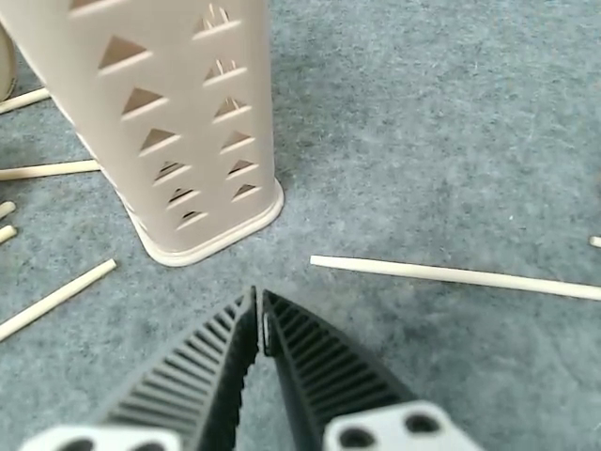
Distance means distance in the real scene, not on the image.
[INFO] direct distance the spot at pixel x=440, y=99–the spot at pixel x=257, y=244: 12 centimetres
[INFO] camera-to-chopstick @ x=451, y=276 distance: 18 centimetres
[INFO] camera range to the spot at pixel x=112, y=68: 10 centimetres
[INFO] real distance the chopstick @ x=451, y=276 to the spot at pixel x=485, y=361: 3 centimetres
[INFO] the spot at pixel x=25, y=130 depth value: 22 centimetres
